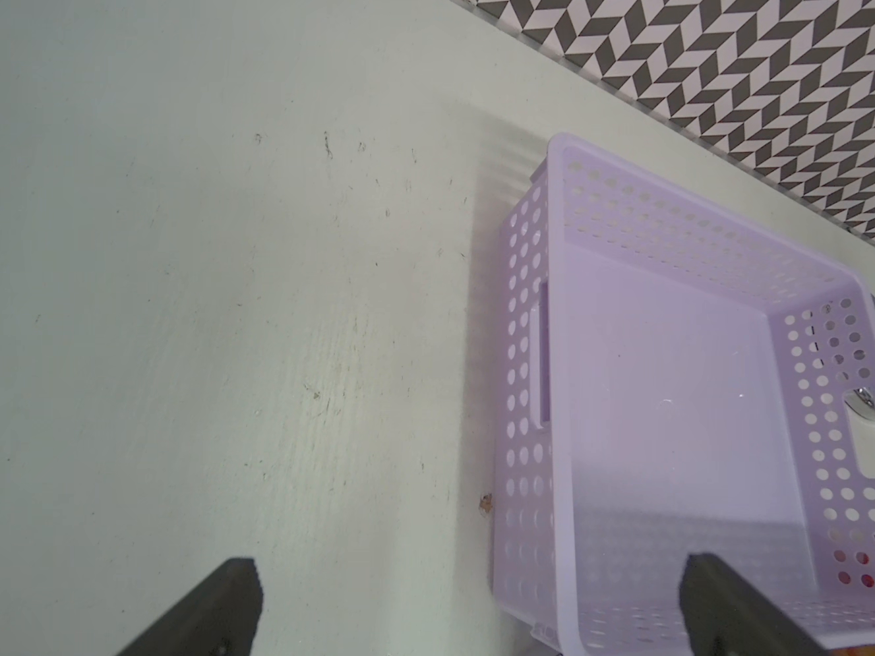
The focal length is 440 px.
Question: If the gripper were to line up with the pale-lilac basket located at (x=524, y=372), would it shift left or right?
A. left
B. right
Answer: B

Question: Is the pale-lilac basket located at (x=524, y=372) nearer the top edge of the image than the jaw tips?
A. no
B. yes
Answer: B

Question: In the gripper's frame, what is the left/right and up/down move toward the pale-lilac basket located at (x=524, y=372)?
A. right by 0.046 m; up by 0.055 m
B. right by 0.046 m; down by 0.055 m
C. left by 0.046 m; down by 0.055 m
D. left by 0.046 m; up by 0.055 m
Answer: B

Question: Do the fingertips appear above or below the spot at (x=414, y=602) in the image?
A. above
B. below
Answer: A

